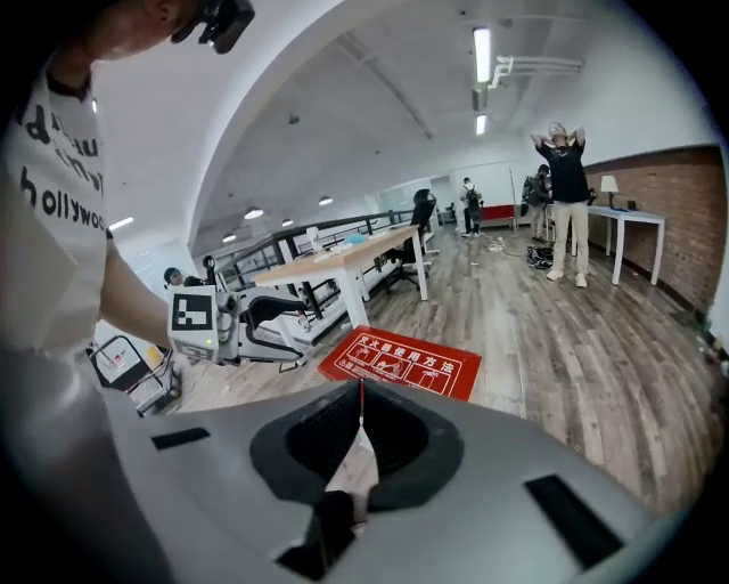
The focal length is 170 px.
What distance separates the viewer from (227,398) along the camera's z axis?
41.40 inches

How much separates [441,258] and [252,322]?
325.9 cm

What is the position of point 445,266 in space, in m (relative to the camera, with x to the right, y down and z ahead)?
(1.287, -0.438, 2.525)

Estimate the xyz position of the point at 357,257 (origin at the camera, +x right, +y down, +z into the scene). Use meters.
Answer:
(-0.026, -0.142, 0.651)

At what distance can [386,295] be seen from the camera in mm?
2081

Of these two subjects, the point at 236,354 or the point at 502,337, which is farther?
the point at 502,337

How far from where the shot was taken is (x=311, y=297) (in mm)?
1617

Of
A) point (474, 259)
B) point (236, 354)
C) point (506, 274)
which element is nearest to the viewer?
point (236, 354)

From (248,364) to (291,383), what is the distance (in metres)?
0.671

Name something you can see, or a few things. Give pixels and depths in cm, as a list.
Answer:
- box [402,361]: 37.3 cm

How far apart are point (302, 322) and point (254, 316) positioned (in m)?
1.276

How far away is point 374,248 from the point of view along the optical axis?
0.764 metres

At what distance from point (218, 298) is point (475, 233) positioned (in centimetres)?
564.4

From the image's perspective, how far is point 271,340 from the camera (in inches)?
69.15

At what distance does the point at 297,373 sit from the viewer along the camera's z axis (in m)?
1.210

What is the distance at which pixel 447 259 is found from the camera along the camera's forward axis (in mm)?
2824

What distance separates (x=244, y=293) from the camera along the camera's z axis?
0.810 ft

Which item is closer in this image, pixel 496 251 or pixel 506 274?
pixel 506 274
